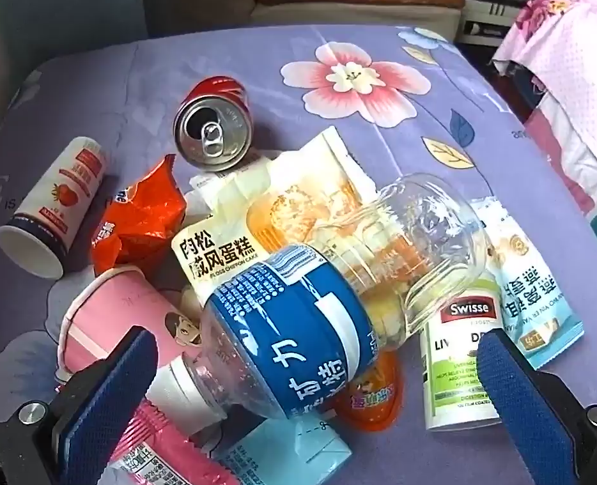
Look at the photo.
### How far off is pixel (234, 224) from whoever took this picture? Reply in plain English.
The depth of pixel (234, 224) is 8.8 in.

### Is the distance from the camera to pixel (249, 422) smaller than the distance from the camera to pixel (201, 133)?
Yes.

### depth from camera for pixel (196, 127)
Reply in plain English.
Looking through the camera, pixel (196, 127) is about 10.1 in away.

### Please tell me the depth of pixel (585, 425) as seen from the camera. Reply in plain English.
Looking through the camera, pixel (585, 425) is about 2.4 in away.

